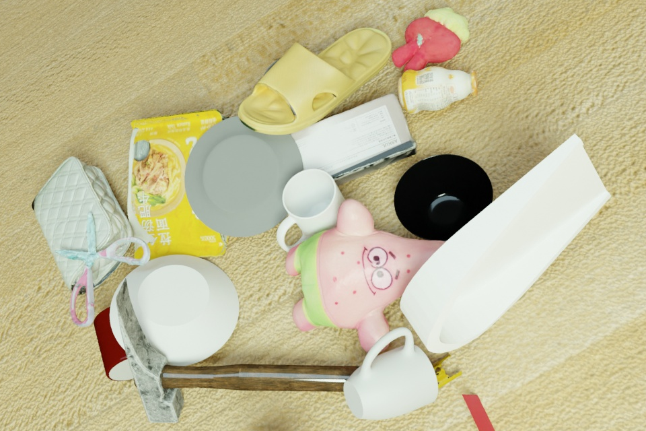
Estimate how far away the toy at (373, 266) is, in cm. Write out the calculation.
Edges: (370, 213), (298, 329)
Real size ≈ 16.9 cm
Size in pixels = √((370 - 298)² + (329 - 213)²) = 137 px
Focal length ≈ 620 px
Depth = focal length × real size / size in pixels = 620 × 16.9 / 137 = 76.5 cm
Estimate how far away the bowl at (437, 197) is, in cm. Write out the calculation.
Edges: (394, 197), (493, 197)
Real size ≈ 12.9 cm
Size in pixels = 493 - 394 = 99 px
Depth = focal length × real size / size in pixels = 620 × 12.9 / 99 = 80.8 cm
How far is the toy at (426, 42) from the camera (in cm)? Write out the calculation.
Edges: (392, 55), (468, 30)
Real size ≈ 12.2 cm
Size in pixels = √((468 - 392)² + (55 - 30)²) = 80 px
Depth = focal length × real size / size in pixels = 620 × 12.2 / 80 = 94.5 cm
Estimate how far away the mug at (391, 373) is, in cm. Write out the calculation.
Edges: (346, 401), (429, 359)
Real size ≈ 10.5 cm
Size in pixels = √((429 - 346)² + (401 - 359)²) = 93 px
Depth = focal length × real size / size in pixels = 620 × 10.5 / 93 = 70.0 cm
